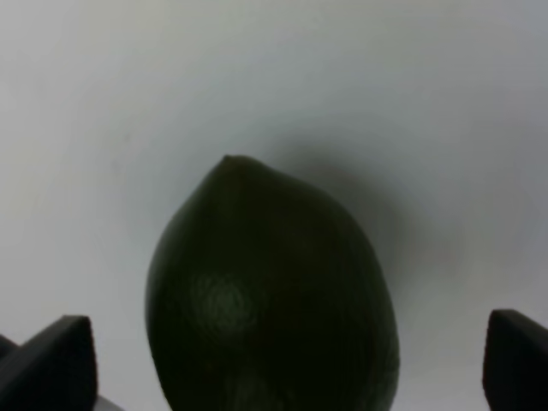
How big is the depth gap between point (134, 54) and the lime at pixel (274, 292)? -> Approx. 49 mm
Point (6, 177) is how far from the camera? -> Approx. 172 mm
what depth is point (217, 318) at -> Approx. 103 mm
